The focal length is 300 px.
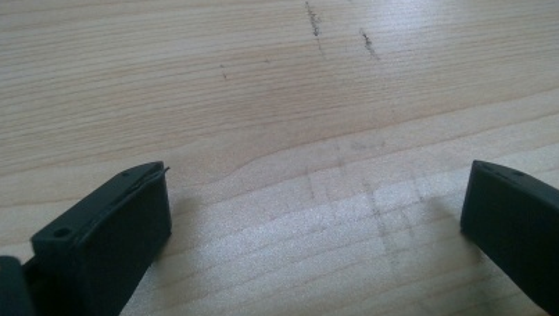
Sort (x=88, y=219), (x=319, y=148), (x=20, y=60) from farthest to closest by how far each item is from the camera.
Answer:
(x=20, y=60) → (x=319, y=148) → (x=88, y=219)

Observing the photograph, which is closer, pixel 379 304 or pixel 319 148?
pixel 379 304

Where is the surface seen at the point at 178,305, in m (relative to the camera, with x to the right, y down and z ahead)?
(-0.031, 0.046, 0.094)

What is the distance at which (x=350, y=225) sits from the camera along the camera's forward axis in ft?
0.335

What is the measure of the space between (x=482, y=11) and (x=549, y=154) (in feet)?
0.246

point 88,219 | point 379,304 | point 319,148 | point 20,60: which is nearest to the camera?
point 88,219

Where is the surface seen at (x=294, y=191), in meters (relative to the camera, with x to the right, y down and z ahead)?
(0.005, 0.012, 0.107)

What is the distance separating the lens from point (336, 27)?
138 mm

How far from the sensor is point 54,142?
11.7cm

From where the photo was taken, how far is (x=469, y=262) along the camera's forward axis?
97 mm

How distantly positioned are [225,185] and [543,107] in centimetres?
13.0

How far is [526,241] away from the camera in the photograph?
0.069 m

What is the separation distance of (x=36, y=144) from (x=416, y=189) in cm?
14.4

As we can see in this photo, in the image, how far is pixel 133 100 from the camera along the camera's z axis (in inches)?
4.89

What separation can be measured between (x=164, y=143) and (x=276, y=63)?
58 mm

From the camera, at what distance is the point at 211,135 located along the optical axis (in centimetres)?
11.7

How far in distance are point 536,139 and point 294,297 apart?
0.355ft

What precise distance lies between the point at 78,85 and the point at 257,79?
7.6 centimetres

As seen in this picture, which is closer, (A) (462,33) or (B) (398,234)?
(B) (398,234)

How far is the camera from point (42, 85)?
128mm

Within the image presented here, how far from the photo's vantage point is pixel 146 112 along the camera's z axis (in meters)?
0.122

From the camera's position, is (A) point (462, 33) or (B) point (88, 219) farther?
(A) point (462, 33)

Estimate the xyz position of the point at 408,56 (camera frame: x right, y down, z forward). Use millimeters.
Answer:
(57, -45, 131)
